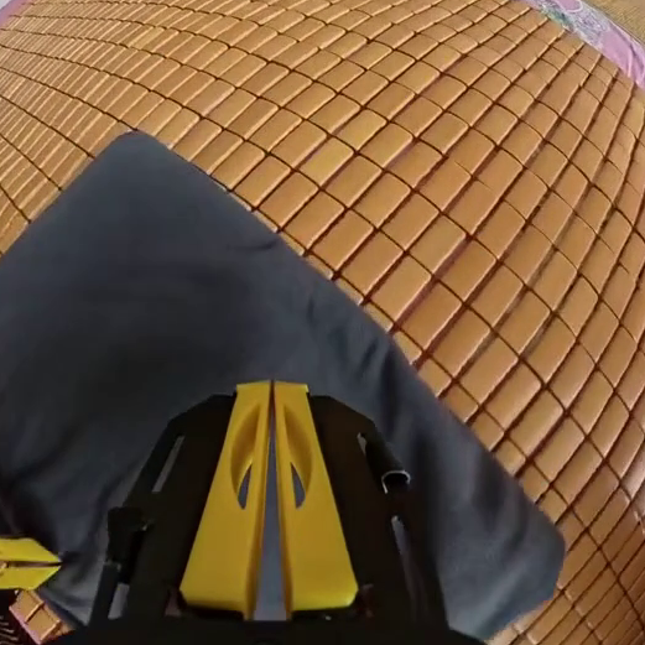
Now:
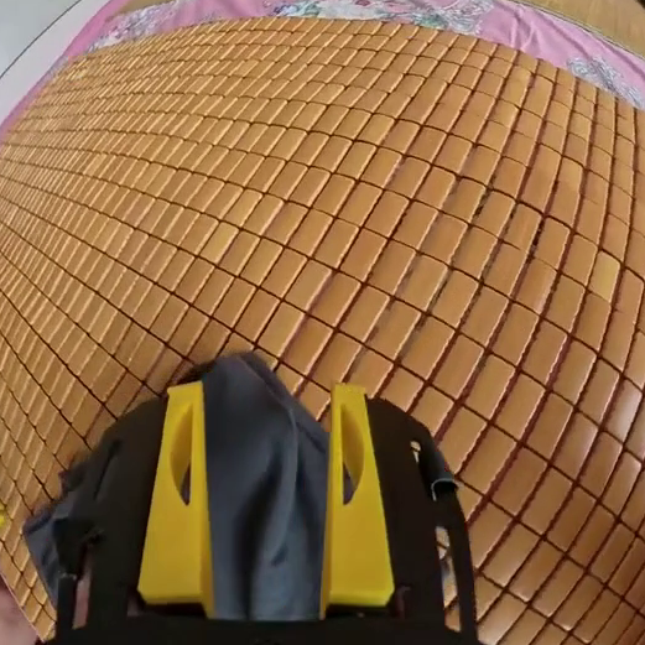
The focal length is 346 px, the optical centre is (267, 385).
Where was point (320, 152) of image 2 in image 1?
[455, 99]
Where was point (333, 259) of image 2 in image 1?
[471, 222]
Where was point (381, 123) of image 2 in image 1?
[520, 96]
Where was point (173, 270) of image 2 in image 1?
[261, 177]
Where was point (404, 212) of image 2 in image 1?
[542, 197]
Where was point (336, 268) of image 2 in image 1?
[473, 233]
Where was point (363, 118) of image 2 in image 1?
[501, 83]
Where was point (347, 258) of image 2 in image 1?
[486, 226]
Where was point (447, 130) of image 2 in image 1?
[580, 131]
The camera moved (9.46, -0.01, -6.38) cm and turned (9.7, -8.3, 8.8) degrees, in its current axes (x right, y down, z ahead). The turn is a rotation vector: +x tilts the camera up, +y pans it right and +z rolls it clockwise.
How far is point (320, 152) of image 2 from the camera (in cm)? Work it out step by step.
In image 1: (455, 99)
Lens distortion: too large to triangulate
Depth ≈ 27.2 cm
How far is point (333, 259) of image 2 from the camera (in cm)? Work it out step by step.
In image 1: (471, 222)
Lens distortion: too large to triangulate
Depth ≈ 24.9 cm
